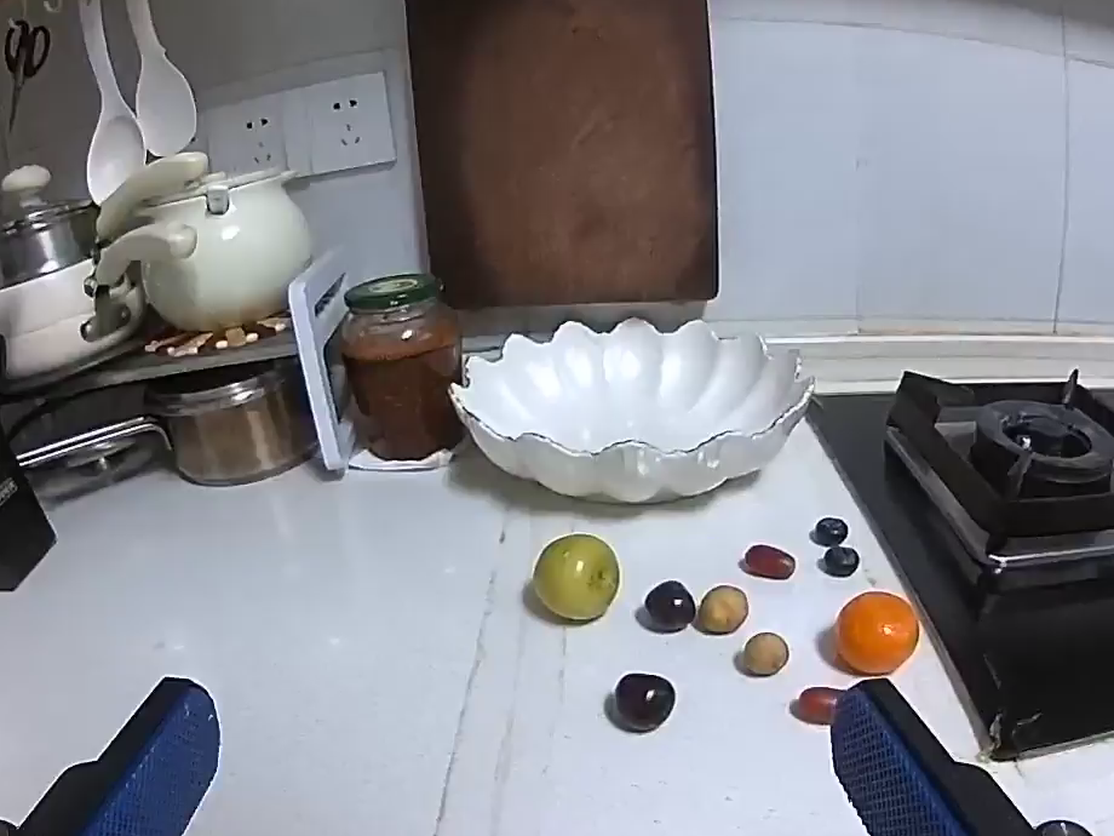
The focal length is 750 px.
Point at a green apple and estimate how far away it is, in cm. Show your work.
Pixel: (576, 574)
Opposite edges: (533, 577), (619, 577)
Size in pixels = 619 - 533 = 86 px
Actual size ≈ 4.8 cm
Distance = focal length × actual size / size in pixels = 750 × 4.8 / 86 = 41.9 cm
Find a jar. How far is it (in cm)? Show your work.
Pixel: (401, 339)
Opposite edges: (387, 277), (424, 459)
Size in pixels = √((424 - 387)² + (459 - 277)²) = 186 px
Actual size ≈ 15.3 cm
Distance = focal length × actual size / size in pixels = 750 × 15.3 / 186 = 61.7 cm
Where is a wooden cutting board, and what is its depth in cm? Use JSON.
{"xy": [563, 76], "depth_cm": 58.2}
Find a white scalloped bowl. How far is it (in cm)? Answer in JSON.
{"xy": [637, 416], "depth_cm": 65.2}
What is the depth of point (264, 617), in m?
0.445
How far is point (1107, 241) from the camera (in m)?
0.605
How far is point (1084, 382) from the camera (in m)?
0.651
